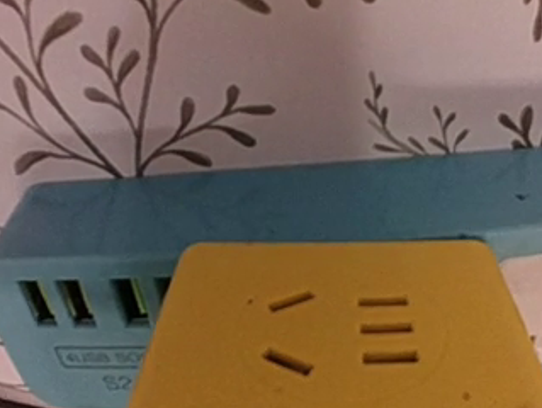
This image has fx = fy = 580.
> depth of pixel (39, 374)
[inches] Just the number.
5.1
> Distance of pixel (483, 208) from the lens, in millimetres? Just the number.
111
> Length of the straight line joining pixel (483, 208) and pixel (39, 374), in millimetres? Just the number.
108
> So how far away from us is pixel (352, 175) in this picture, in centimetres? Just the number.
12.6
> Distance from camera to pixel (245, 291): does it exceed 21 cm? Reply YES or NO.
NO
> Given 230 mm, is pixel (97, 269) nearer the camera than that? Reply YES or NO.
YES
